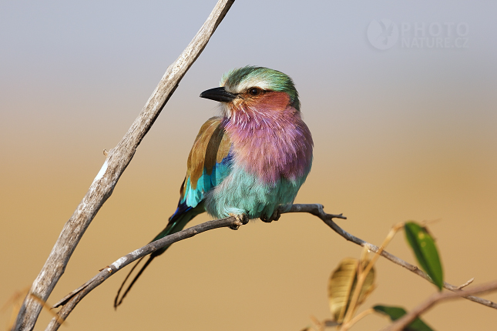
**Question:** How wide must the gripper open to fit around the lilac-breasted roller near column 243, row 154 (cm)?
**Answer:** I'd say 10.9 cm.

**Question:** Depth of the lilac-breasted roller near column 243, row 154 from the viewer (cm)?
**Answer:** Close to 63.6 cm.

